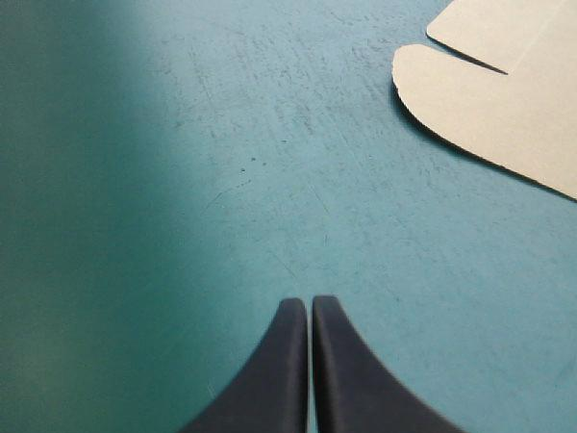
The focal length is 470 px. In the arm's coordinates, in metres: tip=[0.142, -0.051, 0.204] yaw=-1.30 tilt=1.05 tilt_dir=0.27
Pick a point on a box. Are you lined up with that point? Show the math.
Box: pixel (519, 97)
Going straight down, the gripper lands: below the picture
Offset right in the picture: about 0.182 m
Offset up in the picture: about 0.270 m
Picture right, in the arm's axes = (cos(yaw), sin(yaw)) = (cos(-1.30), sin(-1.30)) = (0.267, -0.964)
Picture up, in the arm's axes = (-sin(yaw), cos(yaw)) = (0.964, 0.267)
Move = offset right * picture right + offset up * picture up = 0.182 * (0.267, -0.964) + 0.270 * (0.964, 0.267) = (0.309, -0.103) m
Target = tip + move = (0.142, -0.051) + (0.309, -0.103) = (0.451, -0.154) m
Distance to move = sqrt(0.309^2 + (-0.103)^2) = 0.326 m
Lined up (within 0.02 m)? 0.326 >= 0.02, so no
